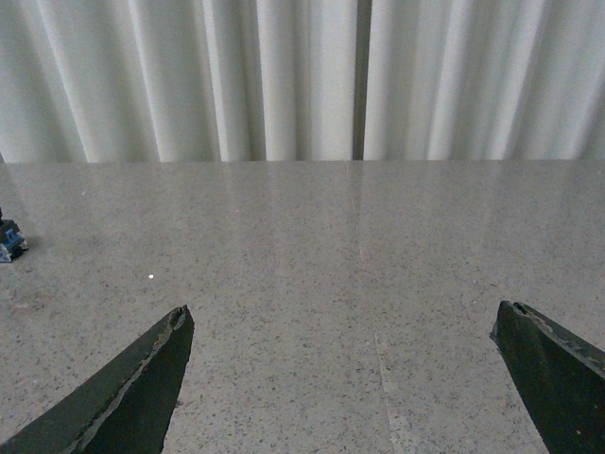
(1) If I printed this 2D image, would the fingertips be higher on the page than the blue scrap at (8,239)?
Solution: no
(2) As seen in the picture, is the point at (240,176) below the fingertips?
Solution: no
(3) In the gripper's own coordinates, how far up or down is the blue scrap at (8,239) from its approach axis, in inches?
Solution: down: 5.6 in
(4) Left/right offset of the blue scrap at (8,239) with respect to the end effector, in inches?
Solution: left: 13.0 in
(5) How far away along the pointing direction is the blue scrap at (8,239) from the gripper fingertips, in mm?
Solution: roughly 269 mm
